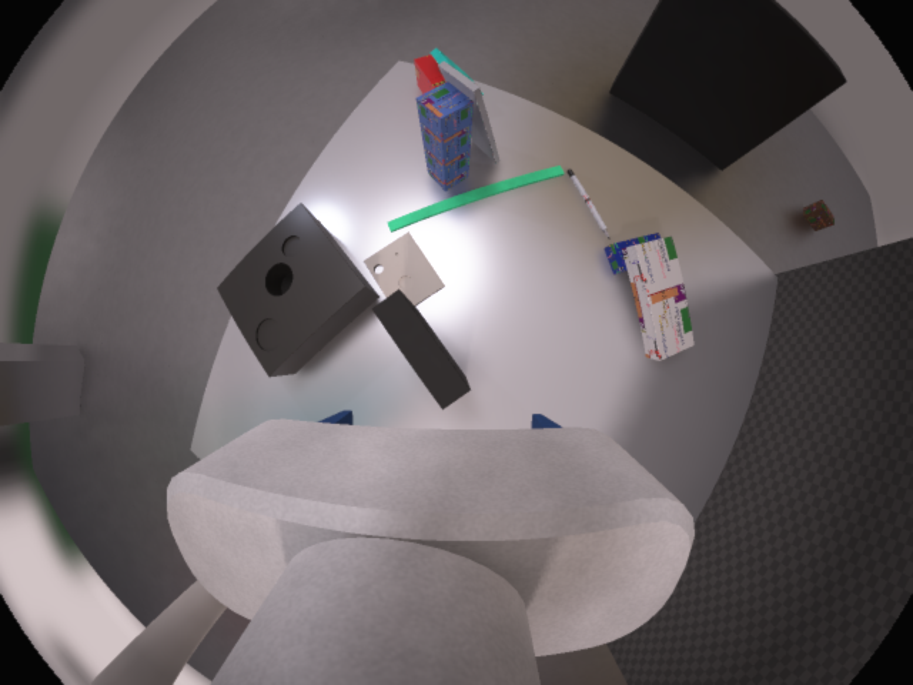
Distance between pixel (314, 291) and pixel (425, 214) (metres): 0.186
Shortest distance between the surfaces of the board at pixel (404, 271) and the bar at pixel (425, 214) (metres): 0.011
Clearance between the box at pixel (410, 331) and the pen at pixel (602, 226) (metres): 0.289
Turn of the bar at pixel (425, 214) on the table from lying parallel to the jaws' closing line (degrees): 22
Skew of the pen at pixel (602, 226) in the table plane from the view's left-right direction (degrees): 64
